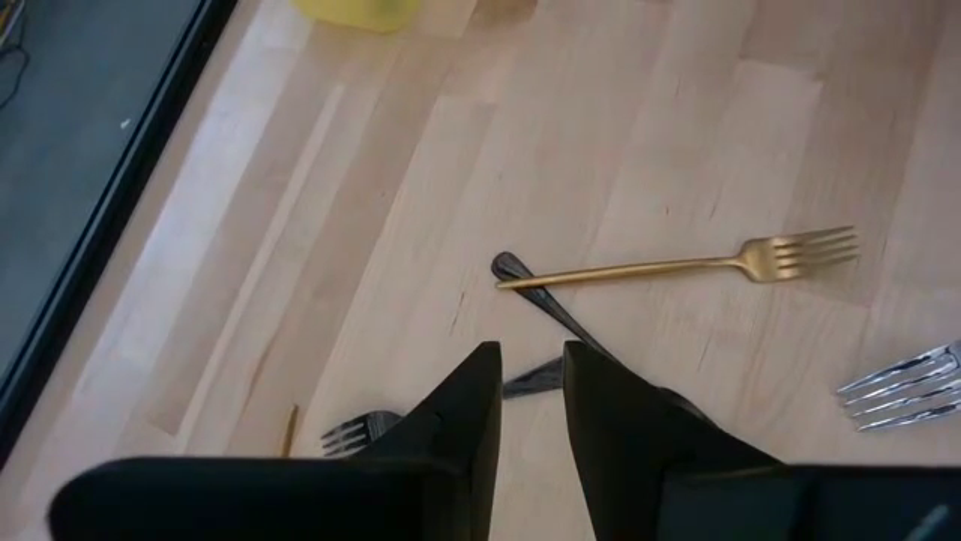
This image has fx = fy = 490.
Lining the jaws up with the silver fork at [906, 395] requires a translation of 179mm to the right and 69mm down.
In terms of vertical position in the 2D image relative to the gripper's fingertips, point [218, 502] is further down.
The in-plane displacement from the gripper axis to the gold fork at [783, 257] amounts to 148mm to the right and 23mm down.
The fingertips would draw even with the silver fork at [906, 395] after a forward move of 89mm.
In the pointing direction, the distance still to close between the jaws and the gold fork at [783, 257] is 149mm.
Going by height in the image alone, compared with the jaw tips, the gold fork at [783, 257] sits higher.
